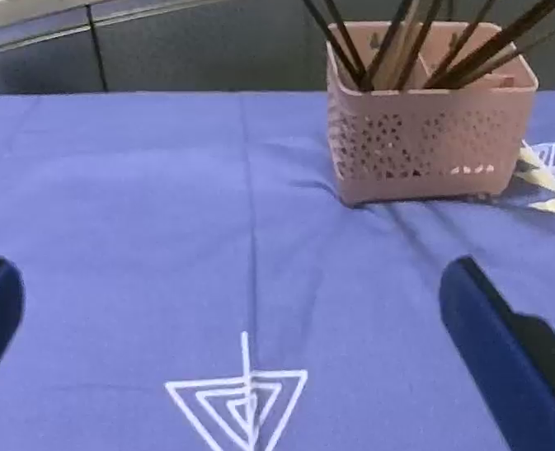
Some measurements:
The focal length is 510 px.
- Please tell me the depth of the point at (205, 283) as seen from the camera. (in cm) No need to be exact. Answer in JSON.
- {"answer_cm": 36}
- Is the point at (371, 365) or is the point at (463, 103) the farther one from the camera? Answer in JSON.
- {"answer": "point at (463, 103)"}
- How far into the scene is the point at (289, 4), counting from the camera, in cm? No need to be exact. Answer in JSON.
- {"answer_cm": 82}
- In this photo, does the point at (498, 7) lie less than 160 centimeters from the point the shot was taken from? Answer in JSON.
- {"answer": true}
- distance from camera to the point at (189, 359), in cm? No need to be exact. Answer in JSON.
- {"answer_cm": 31}
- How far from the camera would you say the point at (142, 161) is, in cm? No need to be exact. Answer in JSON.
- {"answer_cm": 46}
